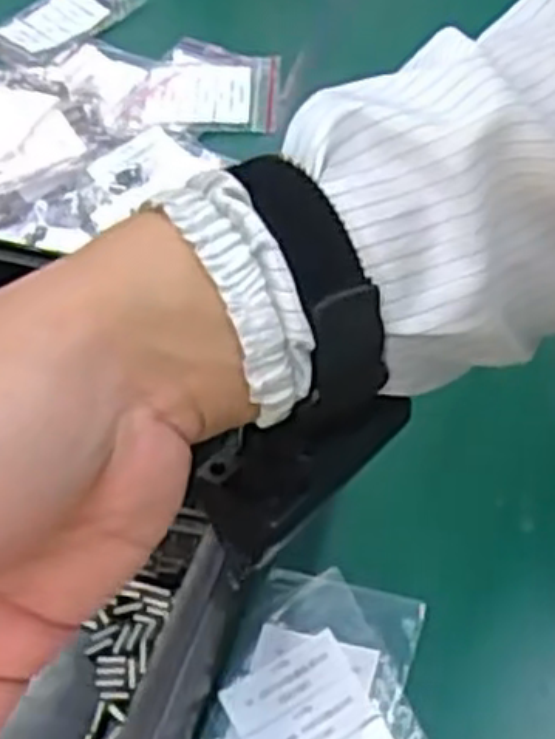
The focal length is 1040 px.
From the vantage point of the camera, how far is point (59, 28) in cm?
68.8

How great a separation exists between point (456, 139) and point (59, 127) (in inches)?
15.06

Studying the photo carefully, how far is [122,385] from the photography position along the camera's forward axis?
251 millimetres

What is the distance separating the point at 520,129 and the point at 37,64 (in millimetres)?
454

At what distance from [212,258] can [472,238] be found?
73mm

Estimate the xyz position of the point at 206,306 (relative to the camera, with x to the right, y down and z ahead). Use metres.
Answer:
(-0.017, -0.016, 0.266)

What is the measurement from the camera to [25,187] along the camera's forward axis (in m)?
0.592

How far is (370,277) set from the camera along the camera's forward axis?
28.5cm

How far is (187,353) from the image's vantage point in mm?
264

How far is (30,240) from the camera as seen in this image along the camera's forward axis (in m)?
0.587

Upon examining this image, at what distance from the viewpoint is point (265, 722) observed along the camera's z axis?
1.385 feet

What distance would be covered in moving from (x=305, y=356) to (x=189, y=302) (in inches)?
1.36

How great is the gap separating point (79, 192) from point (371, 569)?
0.914 ft

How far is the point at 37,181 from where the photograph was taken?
1.947ft

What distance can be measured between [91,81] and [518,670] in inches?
16.92

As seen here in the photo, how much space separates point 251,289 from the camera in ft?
0.882

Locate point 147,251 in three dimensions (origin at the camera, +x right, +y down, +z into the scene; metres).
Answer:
(-0.032, -0.030, 0.264)

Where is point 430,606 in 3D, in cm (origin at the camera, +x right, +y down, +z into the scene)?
(6.4, 9.7, 43.3)
